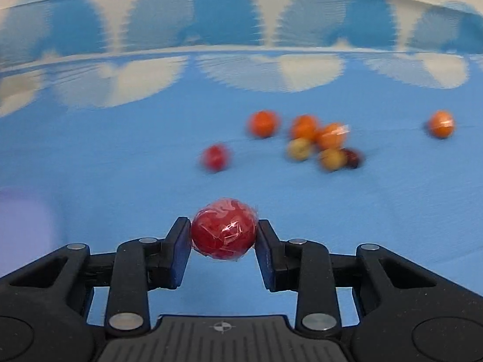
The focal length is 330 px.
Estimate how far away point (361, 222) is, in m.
0.297
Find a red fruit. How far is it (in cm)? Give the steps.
Position in the image: (222, 230)
Opposite edges: (191, 225), (254, 232)
Size in pixels = √((254 - 191)² + (232 - 225)²) = 63 px
True size ≈ 2.6 cm
Depth = focal length × true size / size in pixels = 330 × 2.6 / 63 = 13.6 cm
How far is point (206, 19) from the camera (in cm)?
58.2
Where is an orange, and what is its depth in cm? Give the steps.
Position in the image: (264, 124)
Opposite edges: (248, 124), (278, 124)
Size in pixels = 278 - 248 = 30 px
True size ≈ 3.7 cm
Depth = focal length × true size / size in pixels = 330 × 3.7 / 30 = 40.7 cm
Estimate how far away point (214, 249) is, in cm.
12.7
